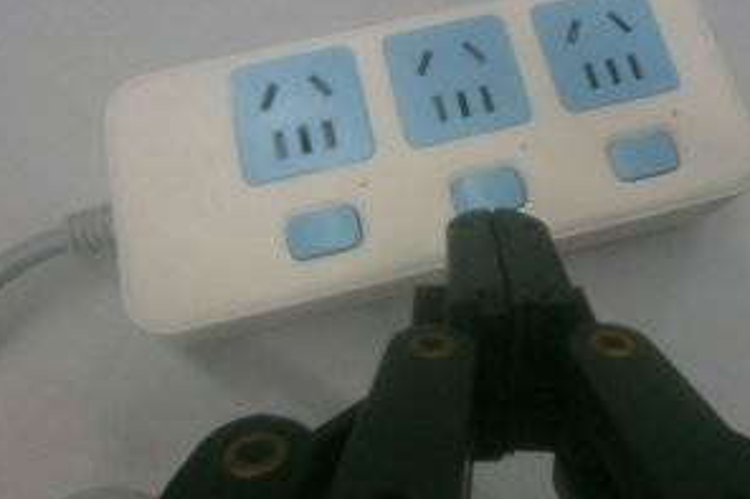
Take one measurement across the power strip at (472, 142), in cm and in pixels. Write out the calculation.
Actual size ≈ 16.2 cm
Edges: (118, 217), (733, 87)
Apparent size = √((733 - 118)² + (217 - 87)²) = 629 px
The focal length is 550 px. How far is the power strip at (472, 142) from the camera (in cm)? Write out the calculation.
Distance = focal length · actual size / apparent size = 550 · 16.2 / 629 = 14.2 cm
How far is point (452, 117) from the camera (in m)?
0.14
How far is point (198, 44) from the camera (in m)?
0.18
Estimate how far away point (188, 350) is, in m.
0.15
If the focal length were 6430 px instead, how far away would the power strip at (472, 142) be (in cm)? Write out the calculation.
Distance = focal length · actual size / apparent size = 6430 · 16.2 / 629 = 165.6 cm
